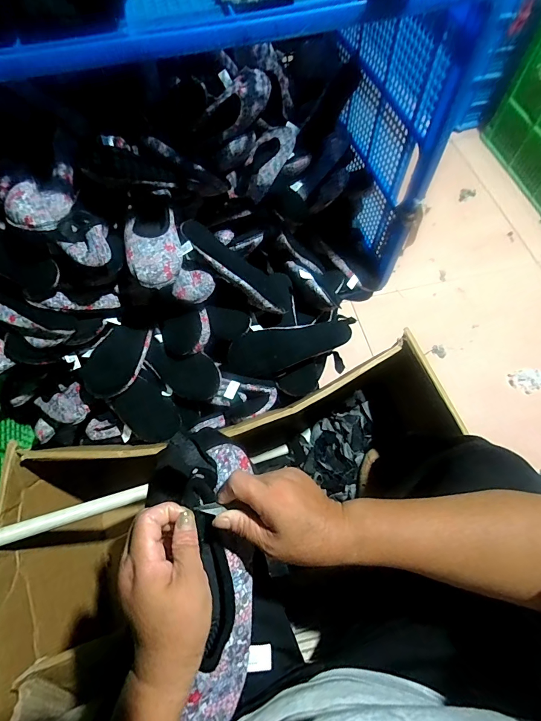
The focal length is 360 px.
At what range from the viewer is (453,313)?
3.342 feet

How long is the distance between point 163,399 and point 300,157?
66.2 cm

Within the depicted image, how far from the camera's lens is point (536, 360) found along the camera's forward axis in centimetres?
93.9

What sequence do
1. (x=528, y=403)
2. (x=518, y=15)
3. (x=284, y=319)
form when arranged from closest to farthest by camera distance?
1. (x=284, y=319)
2. (x=528, y=403)
3. (x=518, y=15)

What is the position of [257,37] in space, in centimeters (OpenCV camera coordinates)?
(-1.7, -41.9, 46.8)

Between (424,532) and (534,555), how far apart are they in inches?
3.30

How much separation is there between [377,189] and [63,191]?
2.396ft

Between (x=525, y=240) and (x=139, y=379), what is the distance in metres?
1.203

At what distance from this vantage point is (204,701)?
31.6cm

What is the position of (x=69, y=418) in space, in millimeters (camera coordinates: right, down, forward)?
(-399, 114, 716)

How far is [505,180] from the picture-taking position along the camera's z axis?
126.3cm

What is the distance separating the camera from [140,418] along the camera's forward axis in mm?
696

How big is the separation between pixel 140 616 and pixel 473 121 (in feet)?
6.043

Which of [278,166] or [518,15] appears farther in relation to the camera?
[518,15]

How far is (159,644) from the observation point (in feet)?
0.862

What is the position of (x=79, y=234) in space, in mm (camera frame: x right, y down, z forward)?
(-317, -209, 598)

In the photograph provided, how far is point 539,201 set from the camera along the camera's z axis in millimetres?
1252

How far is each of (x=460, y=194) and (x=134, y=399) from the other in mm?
1242

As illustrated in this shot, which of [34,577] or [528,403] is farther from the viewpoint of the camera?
[528,403]

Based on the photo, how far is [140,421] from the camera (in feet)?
2.280

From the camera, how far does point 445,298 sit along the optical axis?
1033 mm

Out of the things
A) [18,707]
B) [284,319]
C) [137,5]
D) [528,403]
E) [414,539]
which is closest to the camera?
[414,539]

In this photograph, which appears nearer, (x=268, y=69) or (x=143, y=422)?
(x=143, y=422)
